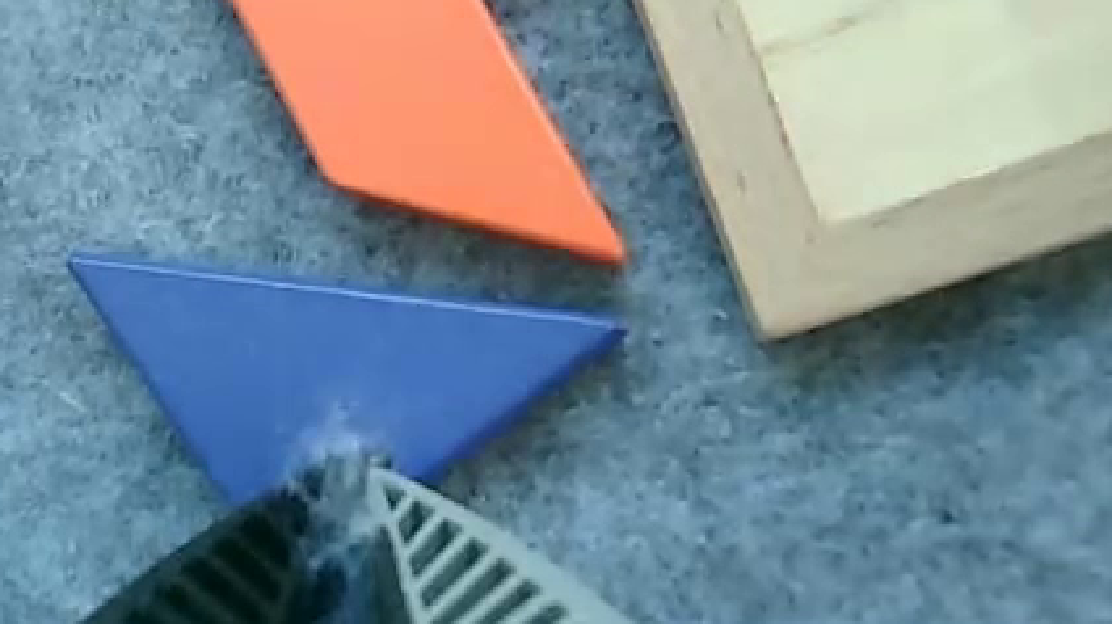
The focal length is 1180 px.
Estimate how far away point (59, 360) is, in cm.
15.0
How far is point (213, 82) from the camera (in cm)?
14.9
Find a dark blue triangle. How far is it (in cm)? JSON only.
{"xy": [276, 376], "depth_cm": 13.4}
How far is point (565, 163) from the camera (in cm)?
13.0
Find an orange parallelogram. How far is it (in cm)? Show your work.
Position in the image: (415, 108)
Edges: (291, 109), (480, 0)
Apparent span = √((480 - 291)² + (109 - 0)²) = 218 px
Real span ≈ 2.5 cm
Depth = focal length × real span / apparent span = 1180 × 2.5 / 218 = 13.5 cm
